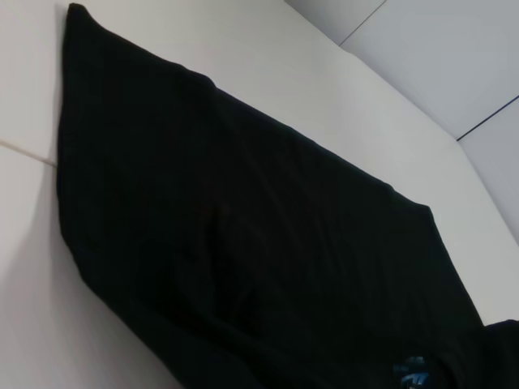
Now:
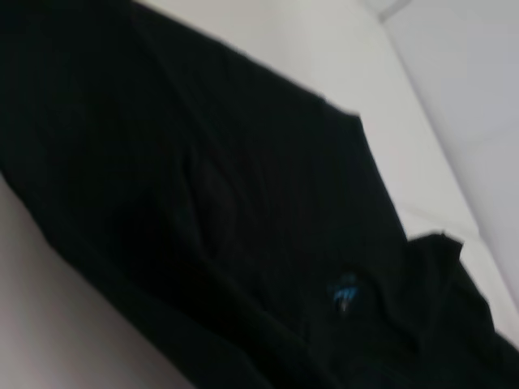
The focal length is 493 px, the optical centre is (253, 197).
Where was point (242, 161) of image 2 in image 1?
[326, 297]
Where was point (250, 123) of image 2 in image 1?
[332, 255]
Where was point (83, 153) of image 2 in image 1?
[165, 295]
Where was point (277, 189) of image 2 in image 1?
[364, 328]
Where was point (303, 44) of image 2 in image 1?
[382, 170]
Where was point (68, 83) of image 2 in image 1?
[157, 222]
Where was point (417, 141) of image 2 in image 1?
[510, 267]
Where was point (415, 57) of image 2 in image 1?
[498, 177]
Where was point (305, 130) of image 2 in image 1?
[390, 261]
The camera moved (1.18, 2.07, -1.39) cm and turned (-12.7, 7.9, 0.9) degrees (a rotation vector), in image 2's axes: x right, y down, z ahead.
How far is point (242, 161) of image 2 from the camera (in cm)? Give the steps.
In image 1: (326, 297)
Lens distortion: small
Corrected for the turn = (326, 297) rotated by (12.7, -7.9, -0.9) degrees = (257, 185)
Parallax in y = 185 − 161 = 24 px
Pixels from centre = 185 − 197 = -12 px
Depth = (focal length × move down − pixels from centre × move ahead) / parallax = (493 × 2.07 − (-12) × (-1.39)) / 24 = (1020.51 − 16.68) / 24 = 1003.83 / 24 = 41.8 cm
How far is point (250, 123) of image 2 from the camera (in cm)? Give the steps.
In image 1: (332, 255)
Lens distortion: small
Corrected for the turn = (332, 255) rotated by (12.7, -7.9, -0.9) degrees = (263, 144)
Parallax in y = 144 − 123 = 21 px
Pixels from centre = 144 − 197 = -53 px
Depth = (focal length × move down − pixels from centre × move ahead) / parallax = (493 × 2.07 − (-53) × (-1.39)) / 21 = (1020.51 − 73.67) / 21 = 946.84 / 21 = 45.1 cm
